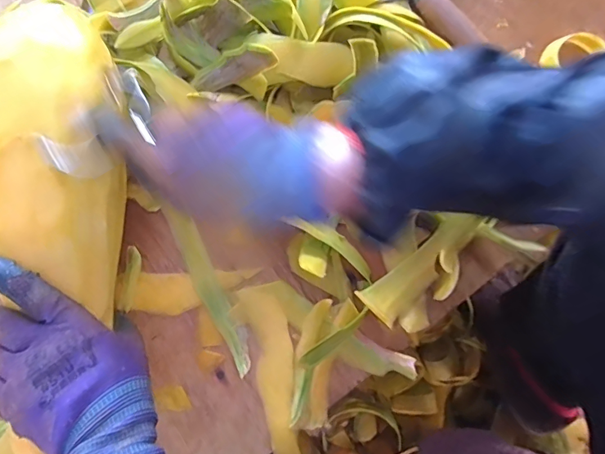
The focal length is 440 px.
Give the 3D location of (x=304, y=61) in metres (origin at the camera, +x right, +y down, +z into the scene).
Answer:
(0.001, -0.154, 0.394)

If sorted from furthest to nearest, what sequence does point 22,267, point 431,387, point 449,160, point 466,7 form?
point 431,387, point 466,7, point 22,267, point 449,160

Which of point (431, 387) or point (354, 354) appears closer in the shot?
point (354, 354)

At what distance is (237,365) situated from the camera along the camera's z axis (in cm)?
39.9

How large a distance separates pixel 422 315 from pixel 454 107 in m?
0.24

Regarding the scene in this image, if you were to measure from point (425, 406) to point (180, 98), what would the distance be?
0.54 metres

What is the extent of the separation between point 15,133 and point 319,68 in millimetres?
261

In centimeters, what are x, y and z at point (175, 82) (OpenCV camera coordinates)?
(-12.2, -13.8, 39.4)

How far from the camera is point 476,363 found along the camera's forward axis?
68.3 centimetres

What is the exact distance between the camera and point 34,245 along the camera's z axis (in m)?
0.29

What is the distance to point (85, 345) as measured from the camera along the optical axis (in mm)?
298

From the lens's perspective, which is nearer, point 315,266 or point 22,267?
point 22,267

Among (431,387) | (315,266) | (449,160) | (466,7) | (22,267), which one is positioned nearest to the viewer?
(449,160)

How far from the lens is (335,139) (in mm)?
271

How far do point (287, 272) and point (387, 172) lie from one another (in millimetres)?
202

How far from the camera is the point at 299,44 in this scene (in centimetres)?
39.2

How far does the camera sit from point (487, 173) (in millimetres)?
247

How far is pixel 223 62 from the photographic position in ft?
1.27

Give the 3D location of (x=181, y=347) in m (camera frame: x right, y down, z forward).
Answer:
(-0.114, 0.111, 0.402)

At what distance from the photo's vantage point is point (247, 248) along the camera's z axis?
0.41 metres

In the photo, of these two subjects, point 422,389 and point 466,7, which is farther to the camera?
point 422,389

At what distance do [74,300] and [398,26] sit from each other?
36.8 cm

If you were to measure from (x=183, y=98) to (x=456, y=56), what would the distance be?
0.810 feet
